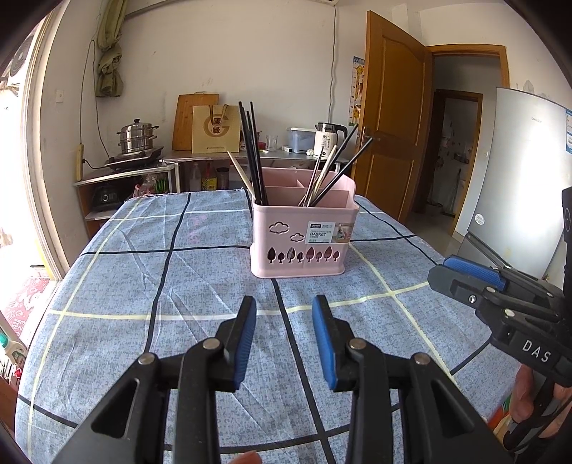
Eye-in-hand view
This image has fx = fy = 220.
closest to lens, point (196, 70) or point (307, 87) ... Point (196, 70).
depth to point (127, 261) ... 0.31 metres.
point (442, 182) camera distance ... 2.88 metres.
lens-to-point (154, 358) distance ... 0.07 metres.
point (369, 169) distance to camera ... 1.43 metres.
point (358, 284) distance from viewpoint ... 0.32 metres.
